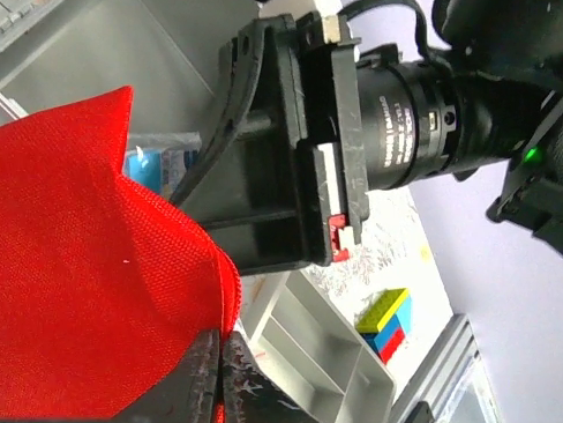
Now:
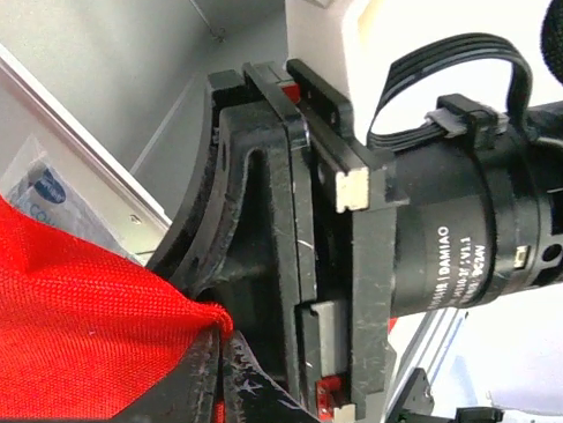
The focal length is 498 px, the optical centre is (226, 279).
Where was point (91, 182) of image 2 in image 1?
hidden
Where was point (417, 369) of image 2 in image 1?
[420, 402]
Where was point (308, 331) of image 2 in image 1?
moved
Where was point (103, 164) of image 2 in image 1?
hidden
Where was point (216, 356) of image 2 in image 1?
on the gripper
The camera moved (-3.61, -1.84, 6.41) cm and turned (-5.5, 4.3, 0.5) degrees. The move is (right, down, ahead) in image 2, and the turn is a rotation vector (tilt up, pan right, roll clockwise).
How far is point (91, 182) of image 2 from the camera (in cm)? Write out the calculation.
Same point in image 1: hidden, so can't triangulate
Estimated depth ≈ 21.6 cm
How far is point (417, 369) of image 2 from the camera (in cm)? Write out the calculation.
Same point in image 1: (420, 402)
Lens distortion: small
With the camera's turn undone = (420, 402) rotated by (5.5, -4.3, -0.5) degrees = (376, 348)
Parallax in x = 376 - 417 = -41 px
Pixels from centre = 376 - 226 = 150 px
Depth = (focal length × move right - pixels from centre × move ahead) / parallax = (498 × (-3.61) - 150 × 6.41) / (-41) = (-1797.78 - 961.5) / (-41) = -2759.28 / (-41) = 67.3 cm
